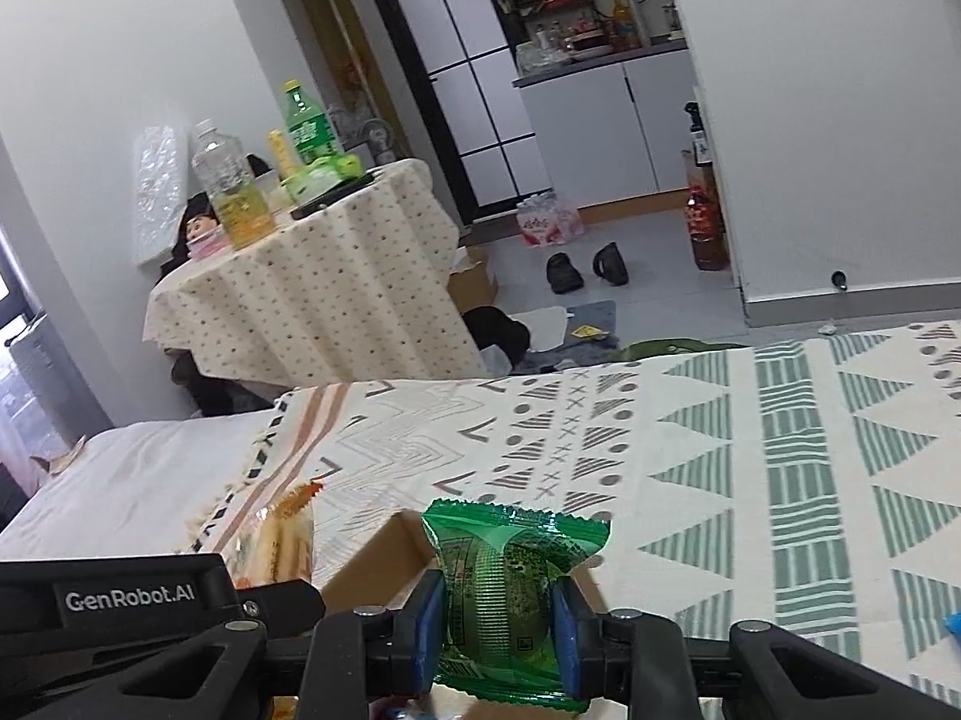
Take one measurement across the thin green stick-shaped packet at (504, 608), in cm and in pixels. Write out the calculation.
Real size ≈ 4.7 cm
Edges: (493, 700), (518, 508)
Apparent size = √((518 − 493)² + (700 − 508)²) = 194 px
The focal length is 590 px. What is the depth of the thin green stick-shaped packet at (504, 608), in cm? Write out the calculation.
Depth = focal length × real size / apparent size = 590 × 4.7 / 194 = 14.3 cm
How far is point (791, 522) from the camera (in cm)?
38.2
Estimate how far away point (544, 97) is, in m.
2.243
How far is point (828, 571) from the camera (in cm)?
33.4
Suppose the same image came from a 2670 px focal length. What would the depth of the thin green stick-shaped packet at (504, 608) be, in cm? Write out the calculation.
Depth = focal length × real size / apparent size = 2670 × 4.7 / 194 = 64.7 cm
